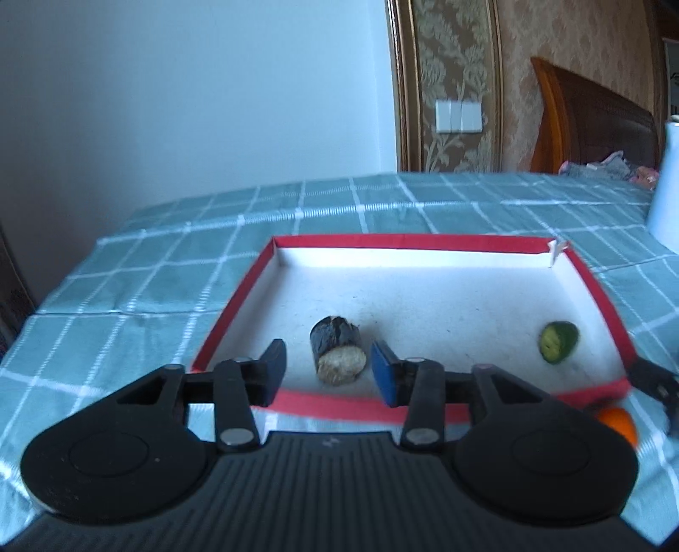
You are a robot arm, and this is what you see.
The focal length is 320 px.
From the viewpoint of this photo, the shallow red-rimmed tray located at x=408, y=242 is 12 in away.
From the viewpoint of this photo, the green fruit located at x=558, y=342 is 7 in away.
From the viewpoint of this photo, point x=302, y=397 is 7 in away.
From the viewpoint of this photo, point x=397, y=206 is 18 in away.
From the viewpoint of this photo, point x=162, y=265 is 15 in away.
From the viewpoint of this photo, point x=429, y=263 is 12 in away.
